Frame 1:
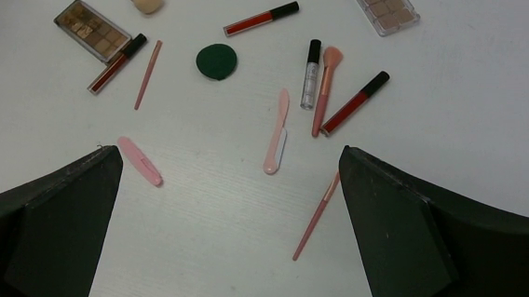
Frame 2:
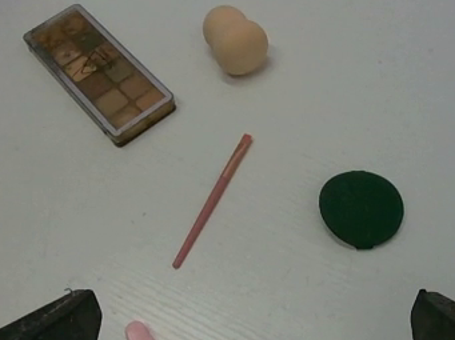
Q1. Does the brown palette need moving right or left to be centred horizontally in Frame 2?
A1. Right.

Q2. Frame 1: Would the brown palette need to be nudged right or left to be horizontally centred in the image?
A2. Right.

